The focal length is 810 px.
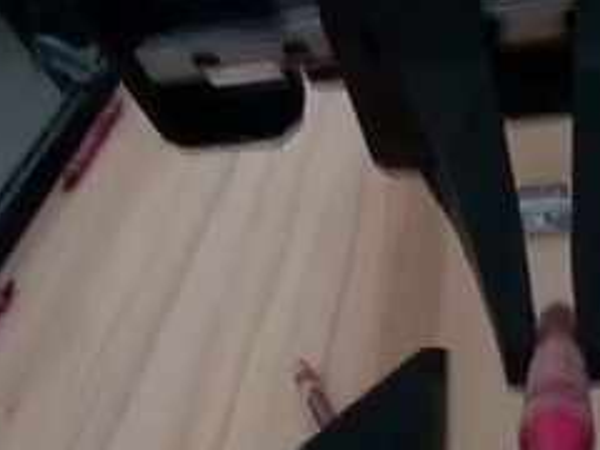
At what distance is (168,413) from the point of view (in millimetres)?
373

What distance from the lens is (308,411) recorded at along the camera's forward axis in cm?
34.0

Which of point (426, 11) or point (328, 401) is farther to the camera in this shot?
point (328, 401)

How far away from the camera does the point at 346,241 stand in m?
0.408

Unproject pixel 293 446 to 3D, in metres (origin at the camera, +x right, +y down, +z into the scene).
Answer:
(-0.002, 0.088, 0.330)

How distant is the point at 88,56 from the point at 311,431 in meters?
0.399

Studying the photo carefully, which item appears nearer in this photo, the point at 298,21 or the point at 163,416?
the point at 298,21

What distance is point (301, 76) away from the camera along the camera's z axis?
0.673 ft

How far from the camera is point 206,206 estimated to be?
483 mm

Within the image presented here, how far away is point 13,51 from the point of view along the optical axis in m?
3.318

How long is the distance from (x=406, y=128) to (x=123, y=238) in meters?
0.343

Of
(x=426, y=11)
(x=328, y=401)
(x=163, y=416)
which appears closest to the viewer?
(x=426, y=11)

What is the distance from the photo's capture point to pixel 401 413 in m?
0.082

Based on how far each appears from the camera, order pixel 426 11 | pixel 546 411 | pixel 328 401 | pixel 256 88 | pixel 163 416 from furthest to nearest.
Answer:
pixel 163 416 > pixel 328 401 > pixel 256 88 > pixel 426 11 > pixel 546 411

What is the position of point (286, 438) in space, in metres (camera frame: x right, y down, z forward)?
(-0.005, 0.086, 0.334)

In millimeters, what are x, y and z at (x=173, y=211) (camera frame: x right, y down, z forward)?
(-69, -8, 491)

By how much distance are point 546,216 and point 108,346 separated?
0.729 ft

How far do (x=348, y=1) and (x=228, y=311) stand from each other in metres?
0.273

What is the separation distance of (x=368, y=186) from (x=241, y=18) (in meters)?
0.257

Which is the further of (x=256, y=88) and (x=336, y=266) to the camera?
(x=336, y=266)

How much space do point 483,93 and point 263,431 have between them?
236 mm

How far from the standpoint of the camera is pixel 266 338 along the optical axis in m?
0.382

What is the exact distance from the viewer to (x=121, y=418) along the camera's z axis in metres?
0.383
